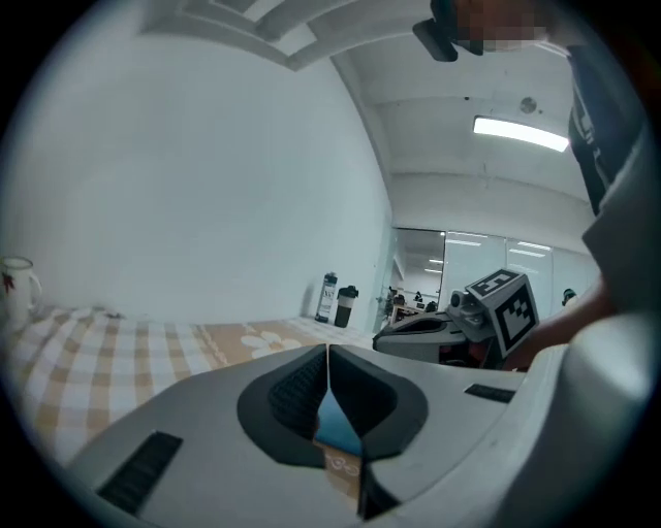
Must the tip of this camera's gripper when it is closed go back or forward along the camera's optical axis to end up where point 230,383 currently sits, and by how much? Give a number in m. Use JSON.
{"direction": "back", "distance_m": 0.062}

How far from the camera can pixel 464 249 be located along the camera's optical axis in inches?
88.00

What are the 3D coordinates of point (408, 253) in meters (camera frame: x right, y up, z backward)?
(2.103, 0.254, -3.950)

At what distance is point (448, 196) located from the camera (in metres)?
2.314

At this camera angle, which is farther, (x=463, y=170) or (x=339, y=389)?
(x=463, y=170)

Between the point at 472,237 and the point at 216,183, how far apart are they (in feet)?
11.008

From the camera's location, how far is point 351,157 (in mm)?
1035

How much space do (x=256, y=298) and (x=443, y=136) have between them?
3.134m

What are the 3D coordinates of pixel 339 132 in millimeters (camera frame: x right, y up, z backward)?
(56, 859, -847)

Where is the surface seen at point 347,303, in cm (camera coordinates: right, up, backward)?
(8.2, -20.4, -74.7)

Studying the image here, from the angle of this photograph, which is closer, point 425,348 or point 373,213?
point 425,348

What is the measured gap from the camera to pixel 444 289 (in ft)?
7.733

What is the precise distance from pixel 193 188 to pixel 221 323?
1.319 ft

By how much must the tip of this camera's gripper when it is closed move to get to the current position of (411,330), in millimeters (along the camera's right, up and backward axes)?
(106, -43, -84)

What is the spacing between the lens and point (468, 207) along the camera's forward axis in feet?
7.036

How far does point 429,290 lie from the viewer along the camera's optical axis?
3.565 metres

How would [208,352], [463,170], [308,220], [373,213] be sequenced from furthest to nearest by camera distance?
1. [463,170]
2. [373,213]
3. [308,220]
4. [208,352]

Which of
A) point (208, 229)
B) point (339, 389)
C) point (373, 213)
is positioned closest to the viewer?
point (339, 389)

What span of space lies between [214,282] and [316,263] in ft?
1.696

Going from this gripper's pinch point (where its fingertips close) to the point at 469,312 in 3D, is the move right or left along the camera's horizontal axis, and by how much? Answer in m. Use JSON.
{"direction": "right", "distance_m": 0.154}

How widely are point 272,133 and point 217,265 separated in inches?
20.15

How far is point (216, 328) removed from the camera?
371 millimetres

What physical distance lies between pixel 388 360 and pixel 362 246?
1.379 m

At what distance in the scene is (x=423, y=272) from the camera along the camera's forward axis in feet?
12.062

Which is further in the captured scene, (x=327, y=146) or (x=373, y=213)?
(x=373, y=213)

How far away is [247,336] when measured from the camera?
1.298ft

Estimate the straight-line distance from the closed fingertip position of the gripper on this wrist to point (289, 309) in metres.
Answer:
0.637
